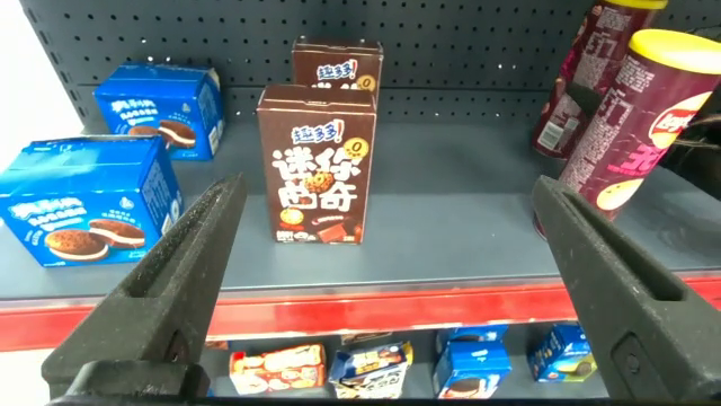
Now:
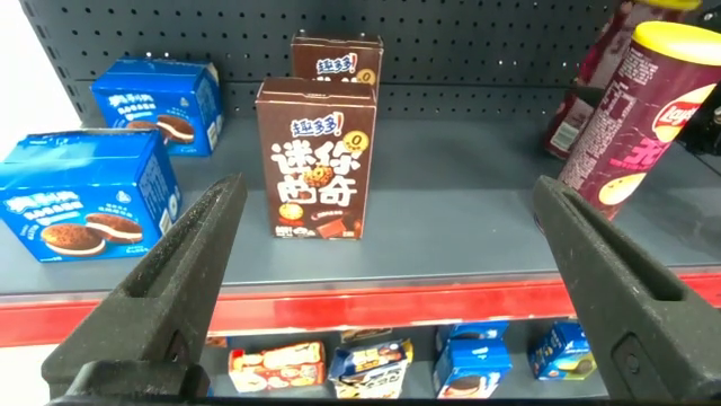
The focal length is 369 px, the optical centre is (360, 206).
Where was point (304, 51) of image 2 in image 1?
[305, 57]
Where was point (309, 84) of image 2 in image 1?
[310, 91]
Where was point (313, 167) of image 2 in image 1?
[314, 173]
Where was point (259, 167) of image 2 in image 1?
[260, 172]
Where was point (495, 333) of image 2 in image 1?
[494, 335]
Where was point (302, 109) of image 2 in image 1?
[303, 117]
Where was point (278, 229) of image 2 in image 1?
[279, 234]
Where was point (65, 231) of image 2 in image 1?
[69, 237]
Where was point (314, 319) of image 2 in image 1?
[315, 323]
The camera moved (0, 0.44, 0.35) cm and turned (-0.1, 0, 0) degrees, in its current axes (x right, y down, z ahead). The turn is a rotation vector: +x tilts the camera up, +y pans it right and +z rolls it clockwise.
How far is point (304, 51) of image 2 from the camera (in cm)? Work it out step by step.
In image 1: (305, 57)
Lens distortion: small
Corrected for the turn = (305, 57) rotated by (0.1, 0, 0) degrees = (305, 56)
Disparity in y = 56 - 51 = 5 px, too small to triangulate
Depth by eye ~ 36.3 cm
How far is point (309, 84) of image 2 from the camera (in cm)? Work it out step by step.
In image 1: (310, 91)
Lens distortion: small
Corrected for the turn = (310, 91) rotated by (0.1, 0, 0) degrees = (310, 90)
Disparity in y = 90 - 84 = 6 px, too small to triangulate
Depth by eye ~ 29.6 cm
